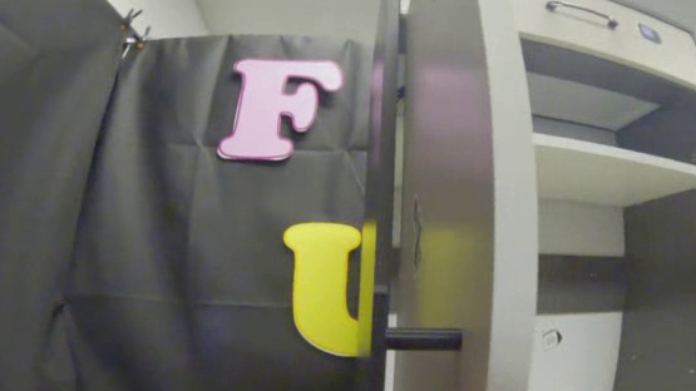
By my estimate, the surface at [325, 293] is 51.2 cm from the camera.
Of the surface at [82, 202] and the surface at [615, 223], the more remote from the camera is the surface at [82, 202].
Comparing the surface at [113, 237] and the surface at [627, 232], the smaller distance from the camera belongs to the surface at [627, 232].
